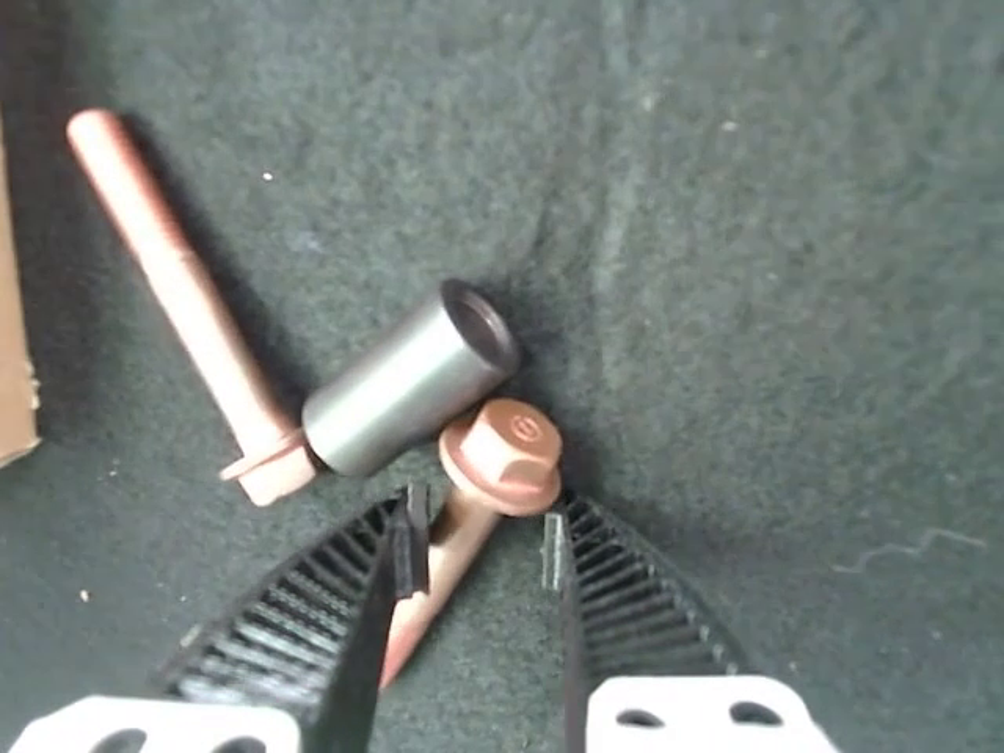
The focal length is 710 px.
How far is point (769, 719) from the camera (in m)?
0.07
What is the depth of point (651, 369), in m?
0.11
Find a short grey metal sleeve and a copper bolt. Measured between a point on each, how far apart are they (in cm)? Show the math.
Short grey metal sleeve: at (430, 367), depth ≈ 11.1 cm
Copper bolt: at (276, 466), depth ≈ 13.2 cm
Gap across the image ≈ 3.5 cm
Depth gap = 13.2 - 11.1 = 2.1 cm
Distance = √(gap across the image² + depth gap²) = √(3.5² + 2.1²) = 4.1 cm
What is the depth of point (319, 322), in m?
0.13
